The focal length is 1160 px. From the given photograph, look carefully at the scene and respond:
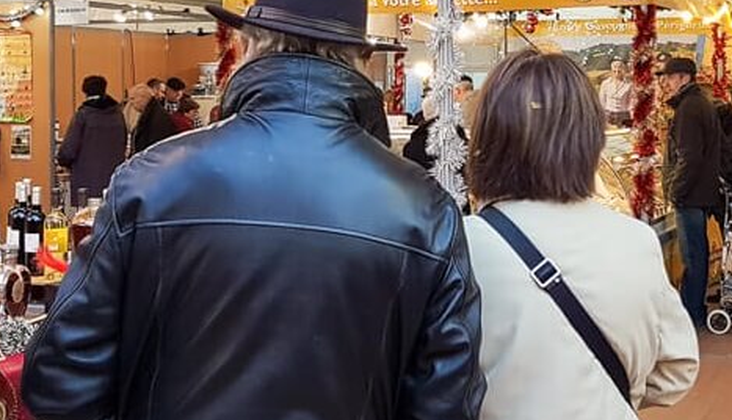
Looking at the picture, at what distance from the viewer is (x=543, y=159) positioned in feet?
6.07

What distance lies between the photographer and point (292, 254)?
59.9 inches

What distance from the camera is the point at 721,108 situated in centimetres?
776

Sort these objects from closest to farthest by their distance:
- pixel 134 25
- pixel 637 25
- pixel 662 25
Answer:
pixel 637 25
pixel 662 25
pixel 134 25

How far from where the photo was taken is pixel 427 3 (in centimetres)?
739

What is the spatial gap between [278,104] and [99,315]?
36 centimetres

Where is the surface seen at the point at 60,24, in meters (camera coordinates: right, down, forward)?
(-3.12, -1.91, 12.10)

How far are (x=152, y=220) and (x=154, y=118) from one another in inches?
303

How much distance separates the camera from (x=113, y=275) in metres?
1.54

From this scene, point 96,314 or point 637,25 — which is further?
point 637,25

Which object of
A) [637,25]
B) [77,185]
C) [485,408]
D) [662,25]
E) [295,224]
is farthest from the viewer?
[662,25]

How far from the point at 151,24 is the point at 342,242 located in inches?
597

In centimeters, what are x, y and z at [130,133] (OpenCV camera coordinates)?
(-211, -69, 1064)

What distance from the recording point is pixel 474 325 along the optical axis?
1.64m

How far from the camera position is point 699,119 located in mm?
6919

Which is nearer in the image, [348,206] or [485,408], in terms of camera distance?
[348,206]

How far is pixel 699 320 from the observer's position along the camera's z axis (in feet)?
23.7

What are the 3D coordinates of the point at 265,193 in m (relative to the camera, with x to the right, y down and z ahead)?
(-0.13, -0.02, 1.52)

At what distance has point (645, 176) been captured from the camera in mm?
7516

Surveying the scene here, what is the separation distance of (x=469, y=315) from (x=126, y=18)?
13.9m

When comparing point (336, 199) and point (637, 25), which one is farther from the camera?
point (637, 25)

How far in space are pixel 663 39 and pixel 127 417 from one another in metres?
12.3

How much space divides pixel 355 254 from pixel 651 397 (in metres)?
0.72
